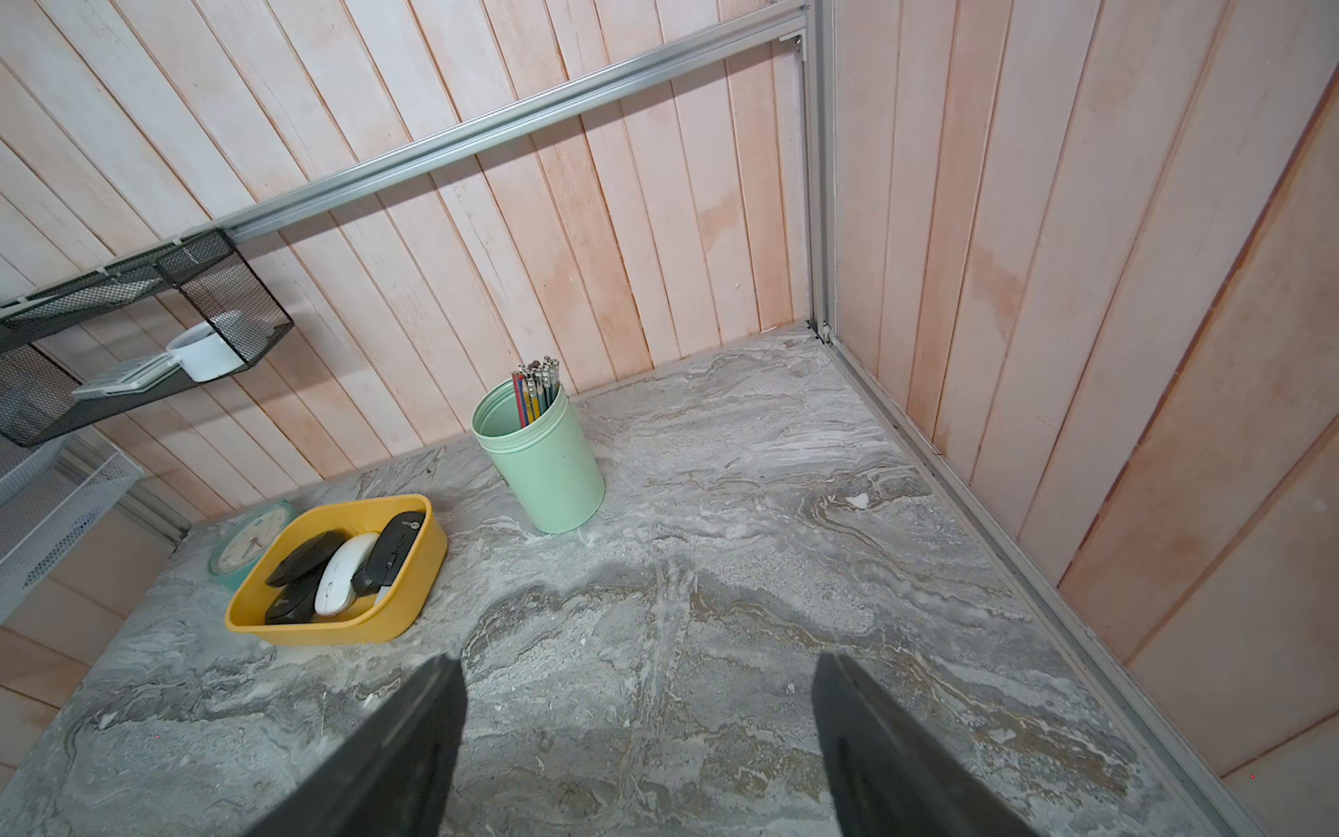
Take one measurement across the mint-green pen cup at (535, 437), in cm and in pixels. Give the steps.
Real size ≈ 18.6 cm
Edges: (500, 385), (589, 518)
Apparent size = √((589 - 500)² + (518 - 385)²) = 160 px
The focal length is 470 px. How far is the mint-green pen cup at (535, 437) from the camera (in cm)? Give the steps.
Depth = focal length × real size / apparent size = 470 × 18.6 / 160 = 54.6 cm
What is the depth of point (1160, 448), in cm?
31.3
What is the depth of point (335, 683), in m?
0.535
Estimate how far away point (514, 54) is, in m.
0.560
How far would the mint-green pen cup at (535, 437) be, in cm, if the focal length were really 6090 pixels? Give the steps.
Depth = focal length × real size / apparent size = 6090 × 18.6 / 160 = 708.0 cm
